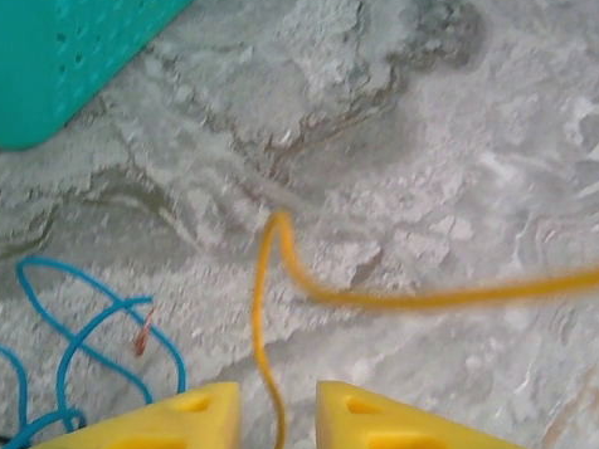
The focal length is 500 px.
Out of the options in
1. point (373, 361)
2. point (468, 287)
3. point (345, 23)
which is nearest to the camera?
point (373, 361)

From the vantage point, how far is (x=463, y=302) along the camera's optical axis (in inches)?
6.72

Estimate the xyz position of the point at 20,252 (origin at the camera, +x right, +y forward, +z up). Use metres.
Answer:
(-0.089, 0.151, -0.009)

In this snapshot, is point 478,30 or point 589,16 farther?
point 589,16

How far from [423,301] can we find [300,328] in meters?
0.04

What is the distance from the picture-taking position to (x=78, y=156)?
179 millimetres

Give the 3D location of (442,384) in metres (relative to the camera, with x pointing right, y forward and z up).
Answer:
(0.043, 0.151, -0.048)

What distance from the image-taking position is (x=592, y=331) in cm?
17.3

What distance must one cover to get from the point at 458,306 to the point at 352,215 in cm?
4.9

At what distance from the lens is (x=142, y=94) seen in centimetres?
20.6

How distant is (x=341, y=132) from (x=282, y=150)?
30 millimetres

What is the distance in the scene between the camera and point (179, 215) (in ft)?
0.56

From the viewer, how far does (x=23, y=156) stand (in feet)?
0.57

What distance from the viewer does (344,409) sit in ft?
0.26

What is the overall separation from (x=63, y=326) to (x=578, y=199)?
0.20m

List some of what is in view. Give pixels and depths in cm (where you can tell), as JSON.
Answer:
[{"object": "yellow cable", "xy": [258, 337]}, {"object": "teal basket", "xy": [14, 23], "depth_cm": 12.5}]

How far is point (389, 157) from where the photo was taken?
0.21m

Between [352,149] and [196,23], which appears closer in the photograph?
[352,149]
